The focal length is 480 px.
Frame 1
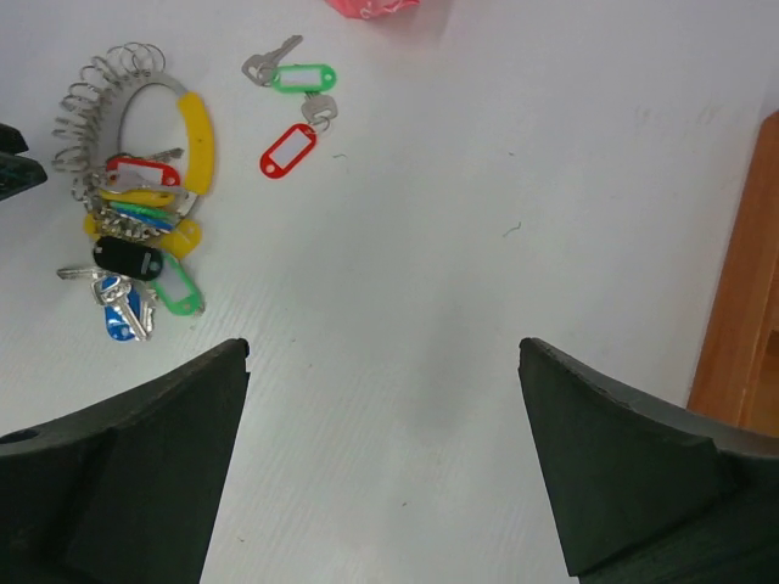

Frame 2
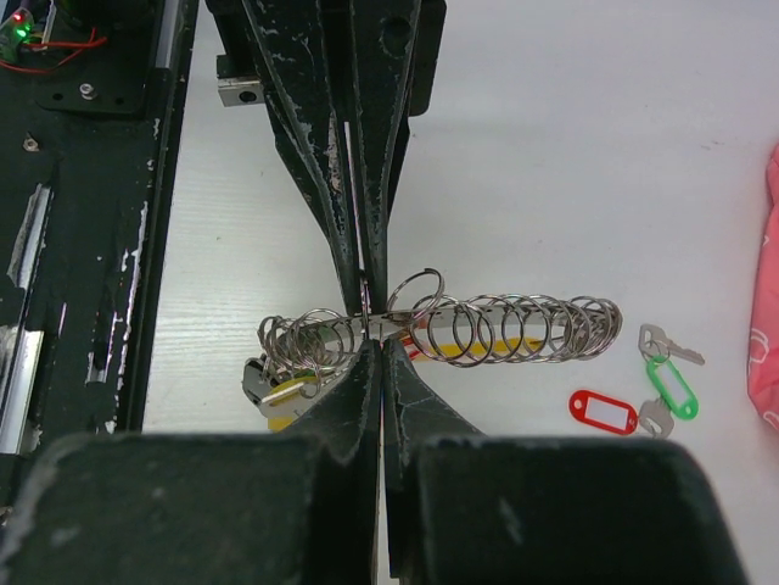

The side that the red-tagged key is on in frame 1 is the left.
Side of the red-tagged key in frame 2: right.
